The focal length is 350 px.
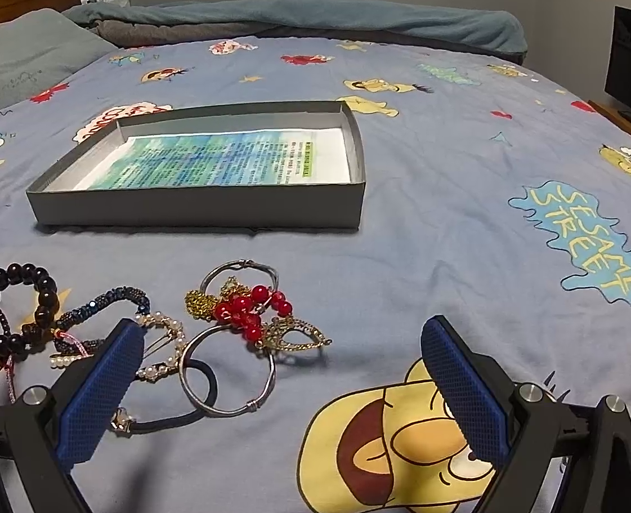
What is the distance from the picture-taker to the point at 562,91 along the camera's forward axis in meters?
0.672

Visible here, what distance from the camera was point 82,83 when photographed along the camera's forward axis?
631 mm

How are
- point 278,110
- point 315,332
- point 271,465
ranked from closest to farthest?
point 271,465 < point 315,332 < point 278,110

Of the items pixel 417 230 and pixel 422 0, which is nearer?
pixel 417 230

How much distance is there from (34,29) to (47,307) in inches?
48.59

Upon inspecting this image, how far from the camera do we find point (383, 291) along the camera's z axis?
19.0 cm

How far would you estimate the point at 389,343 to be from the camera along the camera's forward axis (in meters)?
0.168

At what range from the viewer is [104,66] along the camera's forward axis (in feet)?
2.475

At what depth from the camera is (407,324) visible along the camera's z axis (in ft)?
0.568

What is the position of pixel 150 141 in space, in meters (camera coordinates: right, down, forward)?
(-0.205, -0.143, 0.380)

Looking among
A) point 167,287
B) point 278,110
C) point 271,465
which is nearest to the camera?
point 271,465

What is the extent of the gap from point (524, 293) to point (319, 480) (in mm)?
166

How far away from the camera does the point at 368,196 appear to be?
277mm

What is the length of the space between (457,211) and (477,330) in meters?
0.128

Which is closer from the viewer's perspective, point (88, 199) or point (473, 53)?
point (88, 199)

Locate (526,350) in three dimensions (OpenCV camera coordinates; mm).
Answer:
(119, 54, 164)

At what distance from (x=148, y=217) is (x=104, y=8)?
141.5 centimetres

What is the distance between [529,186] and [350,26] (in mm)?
990

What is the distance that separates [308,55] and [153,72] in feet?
1.296

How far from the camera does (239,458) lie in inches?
5.06

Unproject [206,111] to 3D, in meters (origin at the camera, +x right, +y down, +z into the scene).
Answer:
(-0.126, -0.170, 0.369)

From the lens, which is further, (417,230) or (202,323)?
(417,230)

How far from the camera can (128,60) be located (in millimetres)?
788
